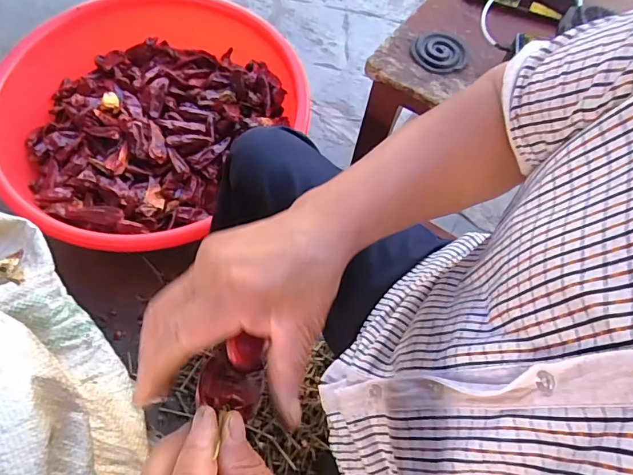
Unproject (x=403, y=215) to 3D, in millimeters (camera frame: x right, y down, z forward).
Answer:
(62, -16, 325)

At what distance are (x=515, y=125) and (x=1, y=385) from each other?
379 millimetres

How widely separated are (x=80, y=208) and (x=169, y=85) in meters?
0.290

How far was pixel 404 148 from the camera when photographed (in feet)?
1.090

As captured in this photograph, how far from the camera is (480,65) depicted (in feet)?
1.788

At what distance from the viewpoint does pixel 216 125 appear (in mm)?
877

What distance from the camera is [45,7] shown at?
106.3 centimetres

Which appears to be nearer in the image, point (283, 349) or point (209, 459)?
point (209, 459)

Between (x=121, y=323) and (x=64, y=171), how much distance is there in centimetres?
29.8

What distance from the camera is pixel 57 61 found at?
0.900 metres

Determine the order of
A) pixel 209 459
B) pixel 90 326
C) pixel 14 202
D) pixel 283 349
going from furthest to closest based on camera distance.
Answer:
pixel 14 202
pixel 90 326
pixel 283 349
pixel 209 459

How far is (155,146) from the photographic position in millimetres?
840

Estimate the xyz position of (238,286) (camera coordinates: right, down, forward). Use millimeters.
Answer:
(-42, 27, 248)

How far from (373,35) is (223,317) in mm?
988

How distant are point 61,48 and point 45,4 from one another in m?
0.274

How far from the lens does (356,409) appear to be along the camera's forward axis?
37.7 centimetres

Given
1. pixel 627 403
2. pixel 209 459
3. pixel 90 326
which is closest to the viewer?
pixel 627 403

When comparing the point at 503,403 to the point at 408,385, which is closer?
the point at 503,403

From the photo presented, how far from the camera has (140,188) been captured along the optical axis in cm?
82.9

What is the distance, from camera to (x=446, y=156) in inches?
13.08

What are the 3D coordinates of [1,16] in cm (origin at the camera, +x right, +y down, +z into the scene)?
(-71.9, -50.4, 103.9)

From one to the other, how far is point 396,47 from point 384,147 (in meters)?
0.282

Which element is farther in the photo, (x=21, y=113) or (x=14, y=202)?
(x=21, y=113)
